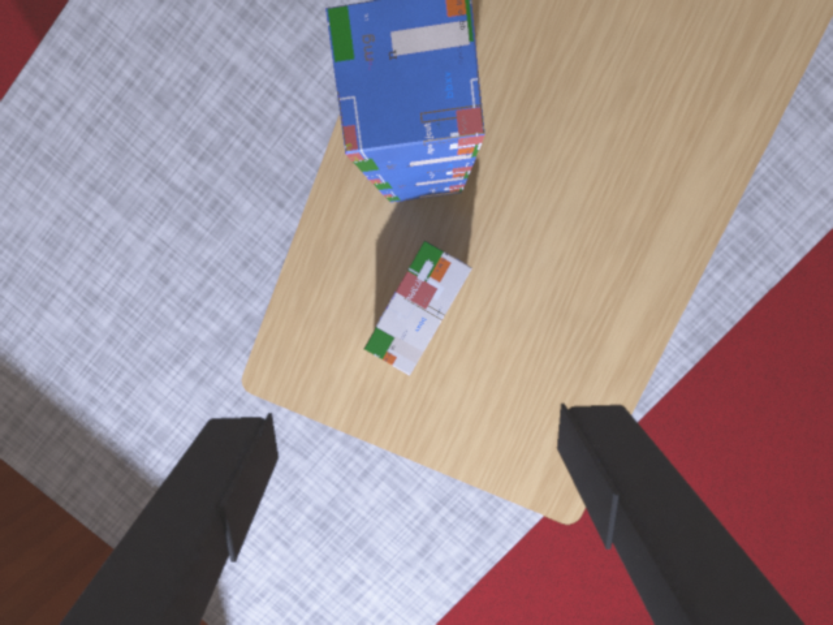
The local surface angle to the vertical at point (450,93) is 90 deg.
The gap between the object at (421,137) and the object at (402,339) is 0.031 m.
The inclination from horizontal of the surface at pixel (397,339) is 0 deg.
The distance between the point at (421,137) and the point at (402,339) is 0.154 m.
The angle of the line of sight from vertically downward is 8 deg.
